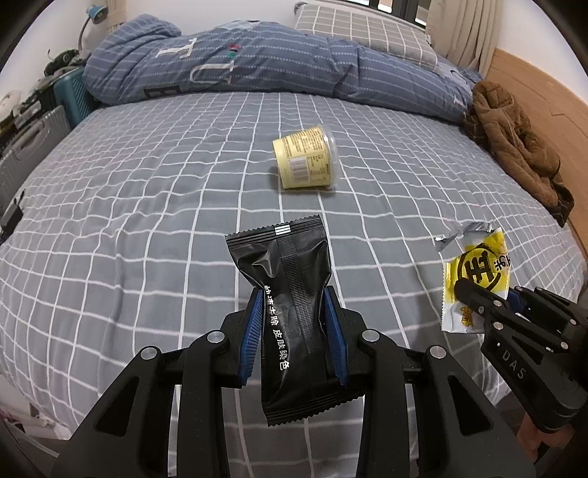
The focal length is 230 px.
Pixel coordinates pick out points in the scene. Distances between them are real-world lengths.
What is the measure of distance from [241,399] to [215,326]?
64 mm

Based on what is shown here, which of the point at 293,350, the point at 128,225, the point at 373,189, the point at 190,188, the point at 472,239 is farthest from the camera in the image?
the point at 373,189

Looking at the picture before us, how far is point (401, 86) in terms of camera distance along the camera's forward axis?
1.872 ft

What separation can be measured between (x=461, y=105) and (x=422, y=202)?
2.611 ft

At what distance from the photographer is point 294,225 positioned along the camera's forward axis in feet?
0.446

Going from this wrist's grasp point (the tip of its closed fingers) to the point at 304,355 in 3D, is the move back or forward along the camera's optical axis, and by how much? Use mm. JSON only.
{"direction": "back", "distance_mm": 28}

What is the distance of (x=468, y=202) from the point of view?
329 millimetres

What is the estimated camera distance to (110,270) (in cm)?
18.2

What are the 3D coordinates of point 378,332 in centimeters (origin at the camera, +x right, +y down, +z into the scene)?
(3.3, 3.5, 7.8)

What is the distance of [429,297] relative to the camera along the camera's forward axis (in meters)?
0.200

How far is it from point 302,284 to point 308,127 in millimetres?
413

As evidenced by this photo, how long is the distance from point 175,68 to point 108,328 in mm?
767

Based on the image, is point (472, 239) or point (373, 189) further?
point (373, 189)

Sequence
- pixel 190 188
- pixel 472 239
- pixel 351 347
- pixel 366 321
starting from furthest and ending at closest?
pixel 190 188
pixel 366 321
pixel 472 239
pixel 351 347

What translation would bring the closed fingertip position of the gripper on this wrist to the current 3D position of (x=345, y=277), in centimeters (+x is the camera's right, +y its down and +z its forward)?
(5.2, 0.0, 8.2)

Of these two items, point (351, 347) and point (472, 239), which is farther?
point (472, 239)

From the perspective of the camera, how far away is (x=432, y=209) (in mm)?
295

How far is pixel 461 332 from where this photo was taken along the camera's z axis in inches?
4.69

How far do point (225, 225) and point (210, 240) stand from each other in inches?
1.03

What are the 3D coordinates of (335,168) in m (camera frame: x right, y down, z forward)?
(0.050, -0.084, 0.248)

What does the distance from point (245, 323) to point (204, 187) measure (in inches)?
9.19

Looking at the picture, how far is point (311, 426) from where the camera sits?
12.5 cm

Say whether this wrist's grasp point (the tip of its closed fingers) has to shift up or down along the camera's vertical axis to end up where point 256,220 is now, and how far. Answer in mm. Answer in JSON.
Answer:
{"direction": "up", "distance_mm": 58}

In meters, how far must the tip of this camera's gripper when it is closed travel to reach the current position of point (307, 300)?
0.017

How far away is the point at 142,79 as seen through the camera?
506mm

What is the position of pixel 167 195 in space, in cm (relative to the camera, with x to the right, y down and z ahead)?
(-16.4, -6.0, 26.0)

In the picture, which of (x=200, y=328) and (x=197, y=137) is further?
(x=197, y=137)
